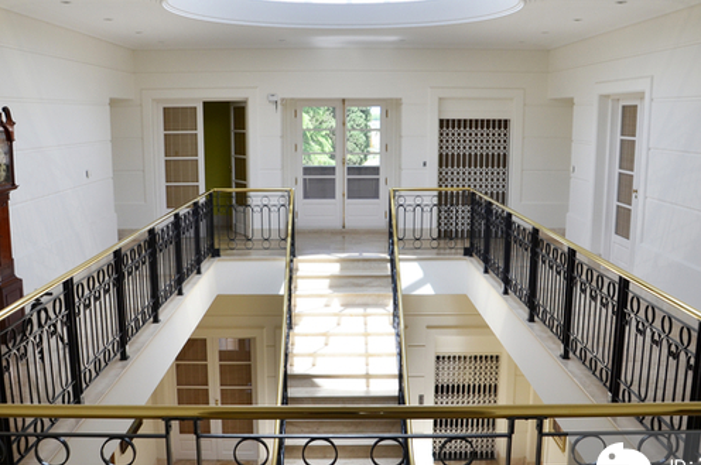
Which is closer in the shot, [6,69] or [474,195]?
[6,69]

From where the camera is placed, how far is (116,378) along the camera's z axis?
5.86 metres

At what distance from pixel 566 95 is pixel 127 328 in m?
8.13

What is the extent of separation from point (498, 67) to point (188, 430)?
29.5ft

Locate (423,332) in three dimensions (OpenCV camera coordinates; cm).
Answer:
(127, 175, 1247)

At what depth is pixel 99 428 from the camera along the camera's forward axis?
211 inches

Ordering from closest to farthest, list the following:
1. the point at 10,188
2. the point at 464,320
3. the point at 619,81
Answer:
the point at 10,188 < the point at 619,81 < the point at 464,320

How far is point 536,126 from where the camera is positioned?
12.7 metres

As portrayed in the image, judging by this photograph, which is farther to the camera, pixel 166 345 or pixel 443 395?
pixel 443 395

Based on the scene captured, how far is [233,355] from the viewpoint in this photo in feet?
43.2

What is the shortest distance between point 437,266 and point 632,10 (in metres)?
4.16

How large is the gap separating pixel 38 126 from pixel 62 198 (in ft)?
3.44

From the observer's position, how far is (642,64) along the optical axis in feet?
29.1

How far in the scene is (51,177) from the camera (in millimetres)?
8848

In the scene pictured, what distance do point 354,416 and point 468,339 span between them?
33.5 ft

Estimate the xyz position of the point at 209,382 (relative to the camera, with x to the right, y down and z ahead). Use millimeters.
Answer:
(-2640, 2814, 13347)

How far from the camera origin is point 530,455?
1305 cm

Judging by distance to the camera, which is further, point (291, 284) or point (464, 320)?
point (464, 320)

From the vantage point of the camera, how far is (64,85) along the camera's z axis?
9469 mm

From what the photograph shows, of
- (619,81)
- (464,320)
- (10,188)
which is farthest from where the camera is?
(464,320)

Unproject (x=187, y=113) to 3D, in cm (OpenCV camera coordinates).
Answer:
(-288, -209, 1276)

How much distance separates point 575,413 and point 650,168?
6.66 meters

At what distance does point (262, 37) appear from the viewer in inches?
424
